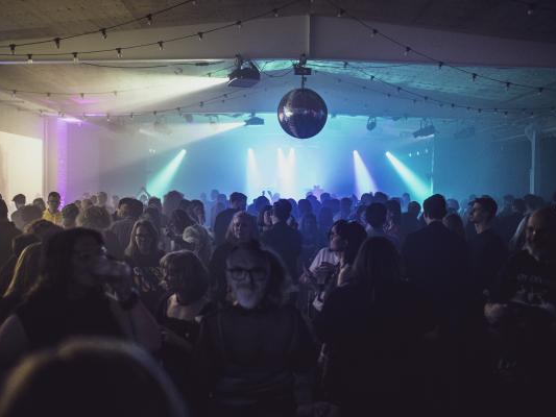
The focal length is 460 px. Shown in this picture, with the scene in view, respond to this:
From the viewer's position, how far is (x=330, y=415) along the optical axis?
93.4 inches

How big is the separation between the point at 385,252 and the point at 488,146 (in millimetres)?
16558

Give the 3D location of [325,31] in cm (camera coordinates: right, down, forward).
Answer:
(74, -272, 703)

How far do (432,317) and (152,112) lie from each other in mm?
10938

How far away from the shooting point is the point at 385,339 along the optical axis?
249 cm

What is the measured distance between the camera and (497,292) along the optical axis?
9.24 ft

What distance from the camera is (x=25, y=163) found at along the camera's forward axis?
13359 millimetres

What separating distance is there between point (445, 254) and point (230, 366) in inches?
107

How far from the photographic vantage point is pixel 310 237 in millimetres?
6574

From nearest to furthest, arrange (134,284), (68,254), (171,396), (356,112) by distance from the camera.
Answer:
(171,396) → (68,254) → (134,284) → (356,112)

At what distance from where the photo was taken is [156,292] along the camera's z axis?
3.74 metres

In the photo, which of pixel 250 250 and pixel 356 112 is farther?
pixel 356 112

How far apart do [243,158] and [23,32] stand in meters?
17.9

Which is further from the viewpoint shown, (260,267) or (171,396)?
(260,267)

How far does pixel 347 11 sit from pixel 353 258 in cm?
443

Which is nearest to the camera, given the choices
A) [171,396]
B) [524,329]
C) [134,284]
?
[171,396]

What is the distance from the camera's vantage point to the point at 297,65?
7.11 m

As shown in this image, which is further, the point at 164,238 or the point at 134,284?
the point at 164,238

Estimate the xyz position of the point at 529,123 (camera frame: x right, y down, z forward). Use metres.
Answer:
(7.61, -2.57, 13.84)

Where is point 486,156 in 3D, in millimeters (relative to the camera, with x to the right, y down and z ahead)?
(7939, -1965, 17398)

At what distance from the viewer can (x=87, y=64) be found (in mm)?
7234

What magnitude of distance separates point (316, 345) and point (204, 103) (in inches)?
411

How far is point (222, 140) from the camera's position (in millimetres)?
23909
